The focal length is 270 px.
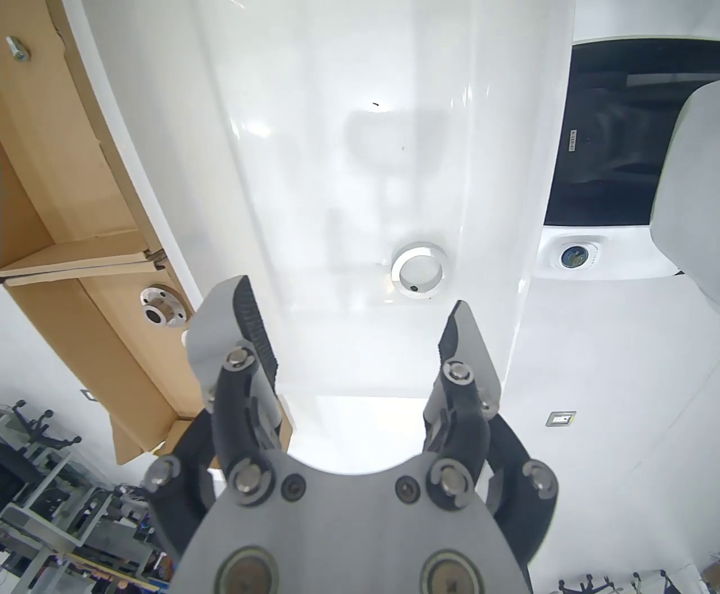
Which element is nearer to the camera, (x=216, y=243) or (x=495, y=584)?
(x=495, y=584)

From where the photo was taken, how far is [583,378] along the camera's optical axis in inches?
47.09

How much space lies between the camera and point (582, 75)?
42.5 cm

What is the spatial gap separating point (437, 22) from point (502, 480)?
9.16 inches

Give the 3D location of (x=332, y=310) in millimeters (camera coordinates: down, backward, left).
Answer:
(10, -278, 18)

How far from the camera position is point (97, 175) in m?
0.232

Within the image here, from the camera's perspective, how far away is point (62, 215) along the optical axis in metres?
0.262

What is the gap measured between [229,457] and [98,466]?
3986mm

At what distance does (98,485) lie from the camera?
2883 mm

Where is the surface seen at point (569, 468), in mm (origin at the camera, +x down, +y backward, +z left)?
(1138, -1715, -1491)

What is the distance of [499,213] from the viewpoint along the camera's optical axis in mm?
206

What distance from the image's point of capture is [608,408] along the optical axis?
132.3 cm

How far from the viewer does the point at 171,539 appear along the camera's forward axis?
5.6 cm

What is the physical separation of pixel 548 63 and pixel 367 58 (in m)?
0.114

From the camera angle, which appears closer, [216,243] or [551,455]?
[216,243]

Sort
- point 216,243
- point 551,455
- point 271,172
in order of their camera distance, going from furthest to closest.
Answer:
point 551,455 → point 216,243 → point 271,172

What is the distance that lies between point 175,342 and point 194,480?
329 millimetres

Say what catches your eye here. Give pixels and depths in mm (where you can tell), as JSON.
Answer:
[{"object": "flanged hub", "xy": [163, 304], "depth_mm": 292}, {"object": "clear plastic tray", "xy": [315, 140]}, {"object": "silver ring", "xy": [419, 269]}]
